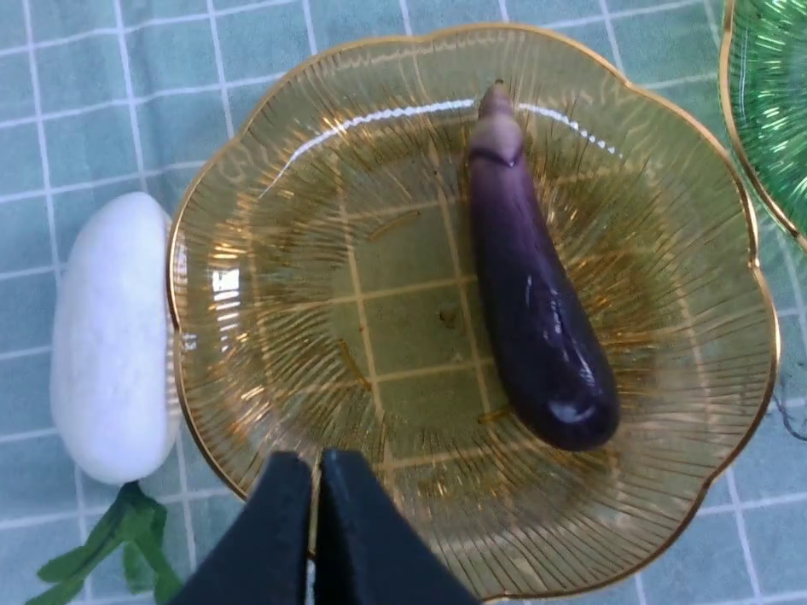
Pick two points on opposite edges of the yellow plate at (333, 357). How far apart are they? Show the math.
Physical size ~ 24.8 cm
Edge pixels: (195, 178), (760, 418)
Apparent size = sqrt((760 - 195)**2 + (418 - 178)**2) = 614 px
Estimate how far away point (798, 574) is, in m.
0.33
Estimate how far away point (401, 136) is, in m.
0.35
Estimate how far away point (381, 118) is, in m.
0.34
